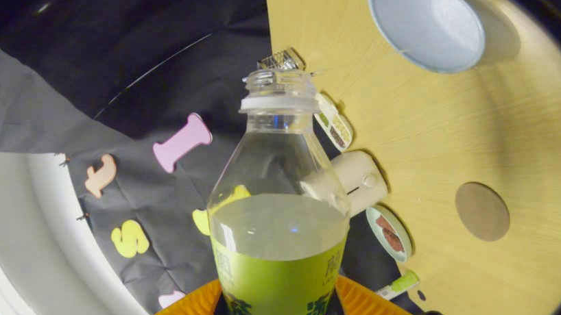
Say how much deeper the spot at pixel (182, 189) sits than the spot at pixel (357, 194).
386mm
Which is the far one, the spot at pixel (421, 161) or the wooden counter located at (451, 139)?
the spot at pixel (421, 161)
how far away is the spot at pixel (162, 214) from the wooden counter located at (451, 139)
1020mm
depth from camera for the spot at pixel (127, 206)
849mm
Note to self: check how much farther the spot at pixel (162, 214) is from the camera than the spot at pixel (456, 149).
571mm
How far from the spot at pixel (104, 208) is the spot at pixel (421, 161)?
1341mm
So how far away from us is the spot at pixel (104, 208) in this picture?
858mm
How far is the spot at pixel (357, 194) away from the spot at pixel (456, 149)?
246mm
